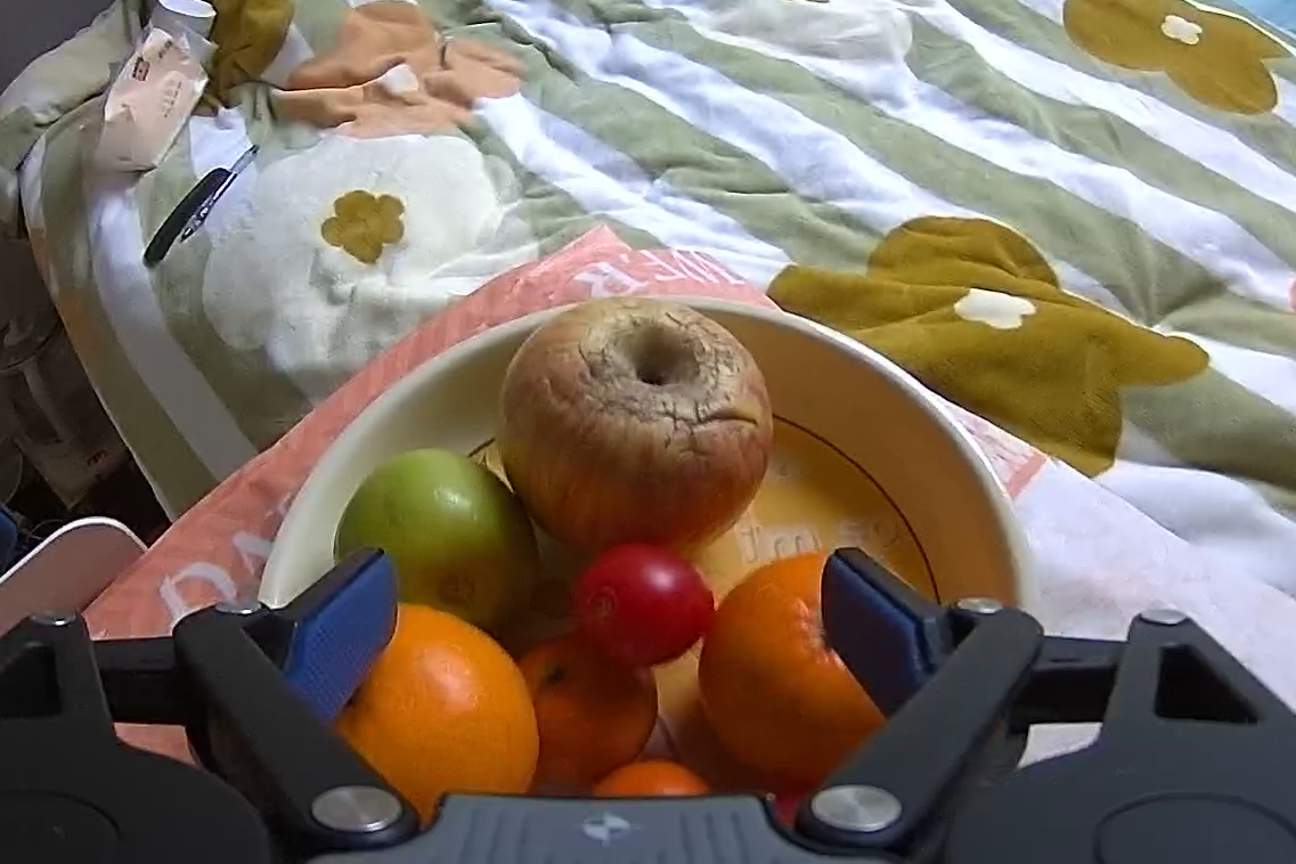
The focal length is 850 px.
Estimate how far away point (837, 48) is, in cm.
76.0
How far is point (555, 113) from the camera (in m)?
0.764
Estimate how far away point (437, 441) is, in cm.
25.7
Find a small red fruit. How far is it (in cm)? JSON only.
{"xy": [644, 602], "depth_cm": 17.9}
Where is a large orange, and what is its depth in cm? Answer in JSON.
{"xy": [445, 716], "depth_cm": 15.1}
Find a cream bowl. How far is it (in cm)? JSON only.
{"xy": [969, 448], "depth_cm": 21.3}
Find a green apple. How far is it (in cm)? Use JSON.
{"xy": [439, 534], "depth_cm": 19.8}
